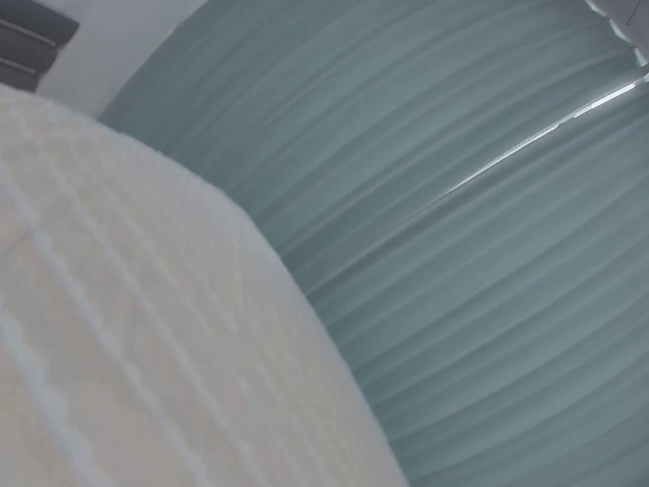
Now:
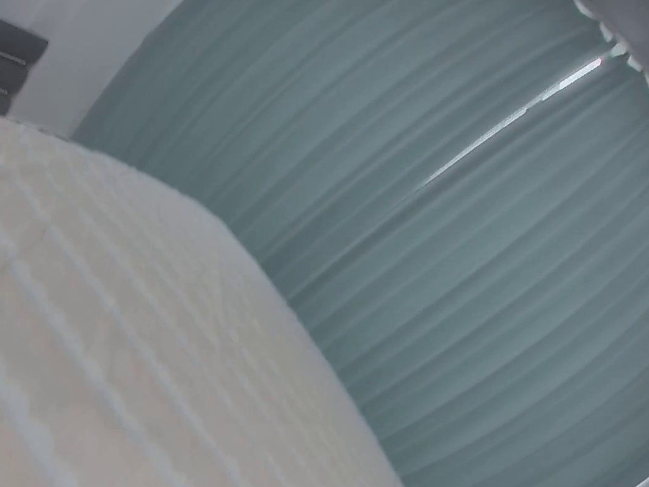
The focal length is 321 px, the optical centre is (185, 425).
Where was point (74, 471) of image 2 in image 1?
[87, 440]
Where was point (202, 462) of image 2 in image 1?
[215, 443]
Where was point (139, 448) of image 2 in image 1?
[154, 424]
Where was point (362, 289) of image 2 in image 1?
[380, 289]
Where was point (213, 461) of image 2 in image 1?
[226, 444]
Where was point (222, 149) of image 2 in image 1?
[246, 140]
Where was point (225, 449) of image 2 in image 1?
[238, 433]
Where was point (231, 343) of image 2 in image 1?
[248, 331]
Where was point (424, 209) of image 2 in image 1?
[447, 212]
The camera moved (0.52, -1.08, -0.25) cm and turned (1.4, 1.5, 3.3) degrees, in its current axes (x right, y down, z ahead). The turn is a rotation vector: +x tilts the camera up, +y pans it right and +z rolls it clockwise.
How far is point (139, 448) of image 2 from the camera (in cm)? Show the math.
In image 1: (154, 424)
Lens distortion: small
With the camera's turn undone = (154, 424) rotated by (-1.4, -1.5, -3.3) degrees = (146, 434)
Shift in y = 434 - 448 = -14 px
Pixels from centre = 434 - 425 = 9 px
Depth = (focal length * move down - pixels from centre * move ahead) / shift = (321 * (-1.08) - 9 * (-0.25)) / (-14) = (-346.68 - (-2.25)) / (-14) = -344.43 / (-14) = 24.6 cm
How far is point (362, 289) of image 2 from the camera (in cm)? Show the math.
In image 1: (380, 289)
Lens distortion: too large to triangulate
Depth ~ 114.7 cm
